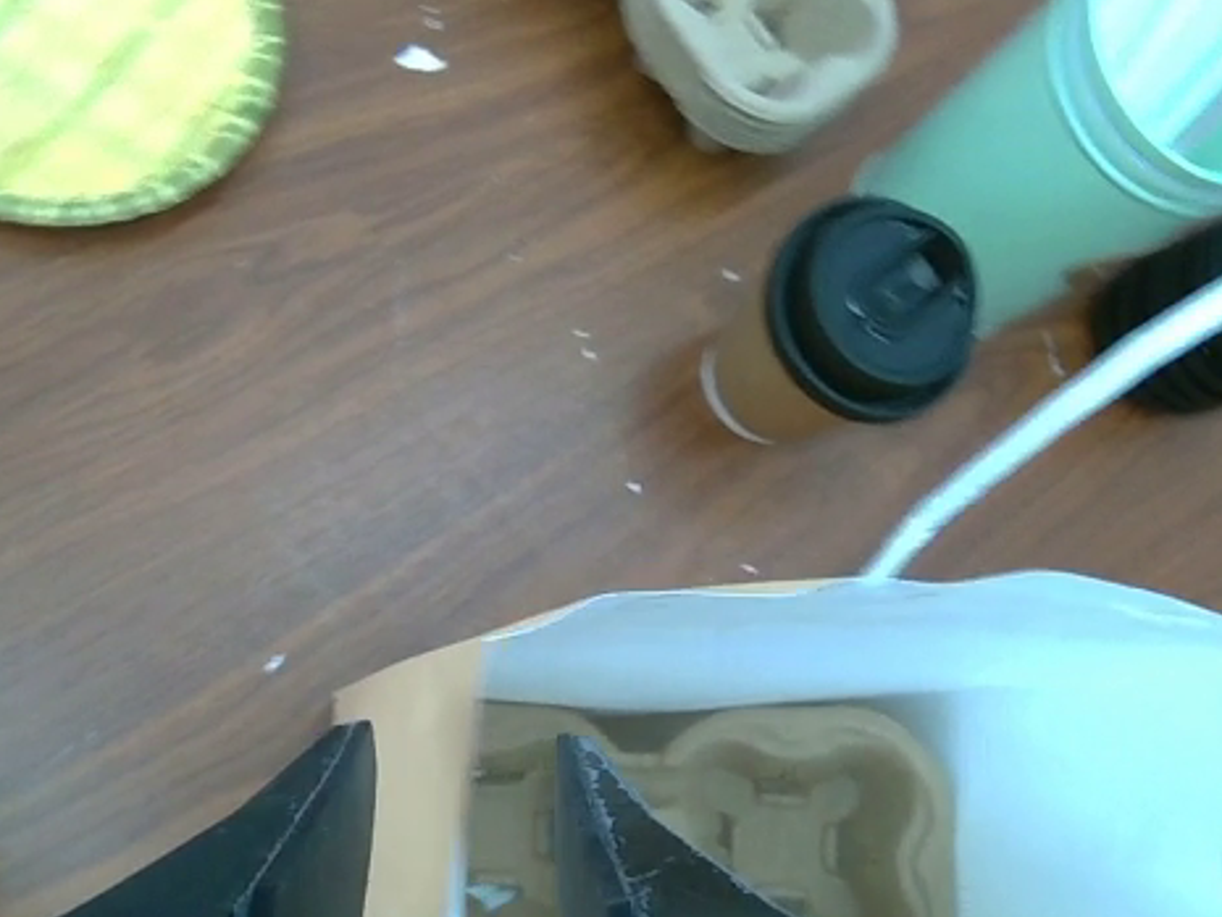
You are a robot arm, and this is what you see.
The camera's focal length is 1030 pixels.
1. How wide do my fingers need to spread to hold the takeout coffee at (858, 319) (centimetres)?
8.4 cm
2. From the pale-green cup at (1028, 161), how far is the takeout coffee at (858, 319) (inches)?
4.0 in
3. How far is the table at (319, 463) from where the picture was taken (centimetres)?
42.7 cm
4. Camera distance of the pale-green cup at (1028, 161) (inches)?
15.7 in
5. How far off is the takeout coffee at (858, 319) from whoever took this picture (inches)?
15.0 in
